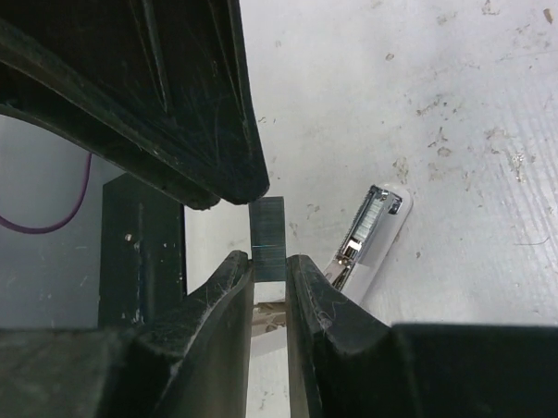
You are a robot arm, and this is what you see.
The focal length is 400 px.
Estimate how far from the lens the spot at pixel x=1, y=202 is. -> Approximately 68.8cm.
which of the spot at pixel x=520, y=10 and the spot at pixel x=265, y=77 does the camera see from farther away -> The spot at pixel x=265, y=77.
From the camera's viewpoint, is the spot at pixel x=539, y=144 closer in than the spot at pixel x=157, y=386? -> No.
Straight-line distance, the spot at pixel x=265, y=77 to the spot at pixel x=157, y=386? -> Approximately 39.9cm.
